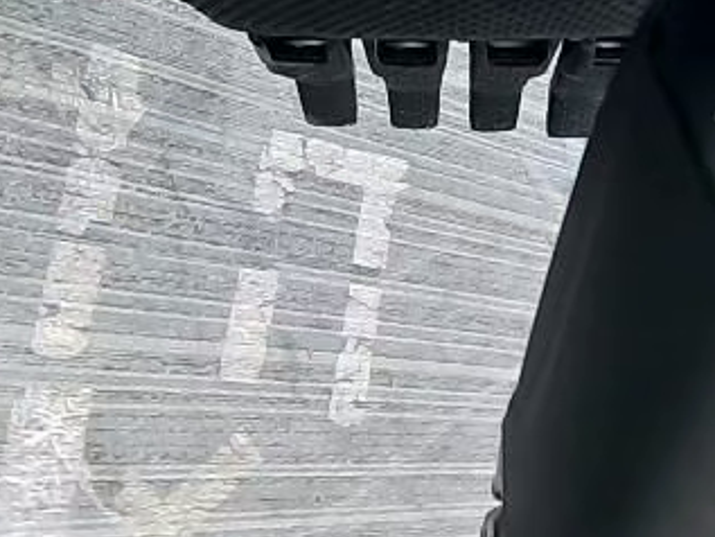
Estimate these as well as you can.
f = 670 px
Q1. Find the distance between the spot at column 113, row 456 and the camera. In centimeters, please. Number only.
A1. 62.2

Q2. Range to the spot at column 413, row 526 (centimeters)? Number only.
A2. 75.6

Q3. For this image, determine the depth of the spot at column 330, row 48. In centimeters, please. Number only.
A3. 10.5

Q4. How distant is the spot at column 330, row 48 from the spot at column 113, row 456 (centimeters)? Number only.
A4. 58.8

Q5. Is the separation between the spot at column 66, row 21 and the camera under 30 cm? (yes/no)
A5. No.

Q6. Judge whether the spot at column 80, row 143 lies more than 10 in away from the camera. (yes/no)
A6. Yes.

